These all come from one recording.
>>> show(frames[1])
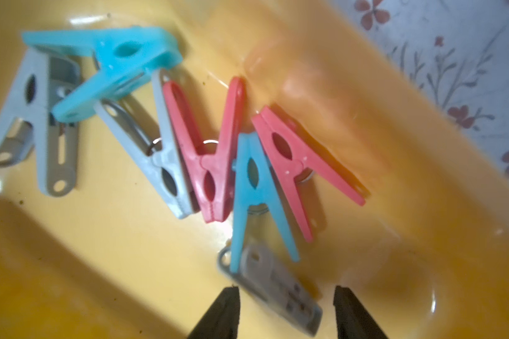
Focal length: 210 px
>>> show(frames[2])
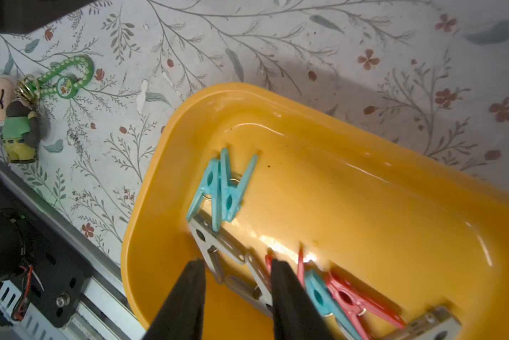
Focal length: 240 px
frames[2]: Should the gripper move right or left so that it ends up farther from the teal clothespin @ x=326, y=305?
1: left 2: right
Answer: 1
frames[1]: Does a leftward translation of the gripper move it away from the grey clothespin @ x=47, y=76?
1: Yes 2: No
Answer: 2
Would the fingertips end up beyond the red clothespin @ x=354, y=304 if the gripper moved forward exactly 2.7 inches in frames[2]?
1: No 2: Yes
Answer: 2
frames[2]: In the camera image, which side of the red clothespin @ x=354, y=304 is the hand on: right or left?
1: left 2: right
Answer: 1
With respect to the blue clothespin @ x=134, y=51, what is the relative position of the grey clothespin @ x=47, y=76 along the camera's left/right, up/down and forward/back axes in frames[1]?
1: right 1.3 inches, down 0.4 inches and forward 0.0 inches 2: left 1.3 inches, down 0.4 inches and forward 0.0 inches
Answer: 2
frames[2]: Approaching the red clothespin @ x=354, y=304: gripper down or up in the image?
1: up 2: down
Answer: 2
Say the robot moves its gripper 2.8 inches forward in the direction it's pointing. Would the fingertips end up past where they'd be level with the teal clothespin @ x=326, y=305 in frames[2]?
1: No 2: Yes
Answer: 2
